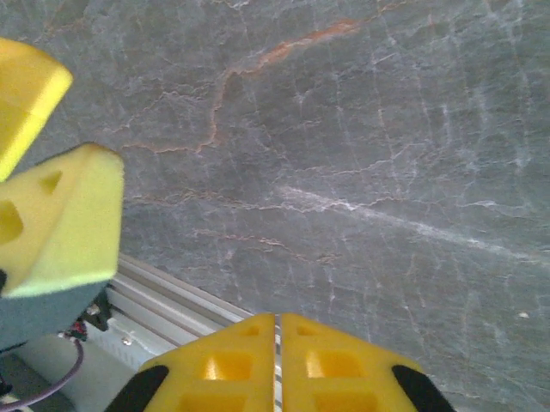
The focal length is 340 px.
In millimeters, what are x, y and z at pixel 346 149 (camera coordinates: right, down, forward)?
(34, -27, 168)

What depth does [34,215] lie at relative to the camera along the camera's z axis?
0.075 m

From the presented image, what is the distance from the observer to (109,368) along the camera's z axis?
428 mm

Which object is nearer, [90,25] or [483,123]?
[483,123]

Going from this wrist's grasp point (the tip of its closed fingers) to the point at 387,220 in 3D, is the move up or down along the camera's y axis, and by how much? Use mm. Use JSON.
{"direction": "up", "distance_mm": 27}

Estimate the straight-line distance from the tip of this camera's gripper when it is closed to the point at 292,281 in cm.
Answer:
12.5

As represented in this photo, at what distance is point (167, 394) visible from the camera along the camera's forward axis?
0.055 metres

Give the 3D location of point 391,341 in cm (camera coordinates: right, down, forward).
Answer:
(6.6, 8.1, 19.5)

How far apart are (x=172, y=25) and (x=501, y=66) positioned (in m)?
0.169

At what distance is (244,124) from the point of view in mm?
193

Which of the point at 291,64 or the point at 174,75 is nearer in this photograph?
the point at 291,64

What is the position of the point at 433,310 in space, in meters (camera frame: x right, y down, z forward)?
(0.081, 0.056, 0.175)

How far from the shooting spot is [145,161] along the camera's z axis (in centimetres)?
24.9

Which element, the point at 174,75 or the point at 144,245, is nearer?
the point at 174,75

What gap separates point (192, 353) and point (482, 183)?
0.134 metres

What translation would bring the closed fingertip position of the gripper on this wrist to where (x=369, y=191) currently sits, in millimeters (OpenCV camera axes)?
(46, -41, 76)

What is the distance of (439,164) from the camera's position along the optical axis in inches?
5.86

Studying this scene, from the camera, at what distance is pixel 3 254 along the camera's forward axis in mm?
72

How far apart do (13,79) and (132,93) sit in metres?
0.144

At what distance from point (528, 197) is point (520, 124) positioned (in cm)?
3.1

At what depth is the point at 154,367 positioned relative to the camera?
0.063 m

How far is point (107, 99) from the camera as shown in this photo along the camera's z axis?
24.6cm

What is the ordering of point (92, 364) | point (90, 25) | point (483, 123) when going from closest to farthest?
point (483, 123) < point (90, 25) < point (92, 364)

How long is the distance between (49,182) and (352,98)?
12.7 cm

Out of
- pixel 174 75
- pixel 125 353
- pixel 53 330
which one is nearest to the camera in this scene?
pixel 53 330

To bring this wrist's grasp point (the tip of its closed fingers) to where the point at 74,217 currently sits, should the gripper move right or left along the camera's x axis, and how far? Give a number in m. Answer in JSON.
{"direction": "left", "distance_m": 0.050}

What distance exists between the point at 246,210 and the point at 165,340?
0.195 m
